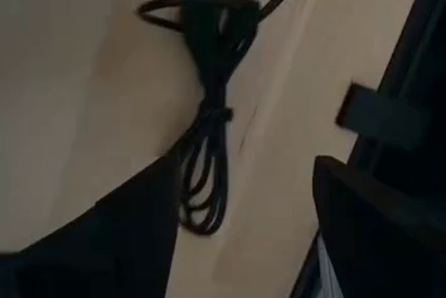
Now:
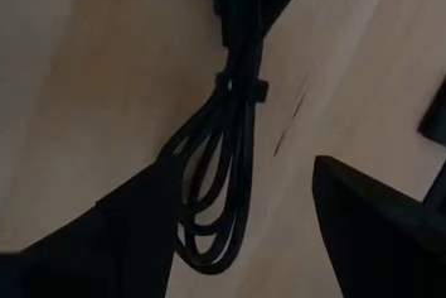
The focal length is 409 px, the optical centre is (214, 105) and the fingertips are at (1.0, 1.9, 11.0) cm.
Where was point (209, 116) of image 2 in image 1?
[196, 132]
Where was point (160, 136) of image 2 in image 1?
[161, 146]
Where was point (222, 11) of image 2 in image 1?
[199, 65]
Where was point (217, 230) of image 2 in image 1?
[207, 208]
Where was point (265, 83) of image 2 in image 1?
[230, 110]
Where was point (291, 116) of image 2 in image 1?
[248, 124]
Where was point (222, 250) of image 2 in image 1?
[212, 220]
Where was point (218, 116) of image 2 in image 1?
[200, 134]
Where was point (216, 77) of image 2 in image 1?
[198, 106]
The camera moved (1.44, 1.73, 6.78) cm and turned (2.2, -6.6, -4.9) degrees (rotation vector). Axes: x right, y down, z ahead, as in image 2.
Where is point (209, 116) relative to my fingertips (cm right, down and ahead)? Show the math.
Same point in image 1: (196, 132)
Lens distortion: small
With the camera's turn undone = (196, 132) rotated by (-2.2, 6.6, 4.9) degrees = (240, 148)
Shift in y = 148 - 116 = 32 px
Pixels from centre = 148 - 105 = 43 px
Depth = (focal length · move down - pixels from centre · move ahead) / shift = (409 · 1.73 - 43 · 6.78) / 32 = (707.57 - 291.54) / 32 = 416.03 / 32 = 13.0 cm
Right of the camera = (x - centre x) · depth / focal length = (209 - 214) · 13.0 / 409 = -0.2 cm
Down from the camera = (y - centre y) · depth / focal length = (116 - 105) · 13.0 / 409 = 0.3 cm
From the fingertips = (right, down, depth) - fingertips = (-0.2, 0.3, 13.0) - (1.0, 1.9, 11.0) = (-1.2, -1.6, 2.0) cm
Between the fingers? no
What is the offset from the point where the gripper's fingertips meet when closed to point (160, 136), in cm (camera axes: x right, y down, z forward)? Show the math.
Same point in image 1: (161, 146)
Lens distortion: small
With the camera's turn undone = (161, 146) rotated by (-2.2, 6.6, 4.9) degrees = (204, 159)
Shift in x = 204 - 160 = 44 px
Pixels from centre = 204 - 214 = -10 px
Depth = (focal length · move right - pixels from centre · move ahead) / shift = (409 · 1.44 - (-10) · 6.78) / 44 = (588.96 - (-67.8)) / 44 = 656.76 / 44 = 14.9 cm
Right of the camera = (x - centre x) · depth / focal length = (160 - 214) · 14.9 / 409 = -2.0 cm
Down from the camera = (y - centre y) · depth / focal length = (136 - 105) · 14.9 / 409 = 1.1 cm
From the fingertips = (right, down, depth) - fingertips = (-2.0, 1.1, 14.9) - (1.0, 1.9, 11.0) = (-3.0, -0.8, 3.9) cm
Between the fingers? no
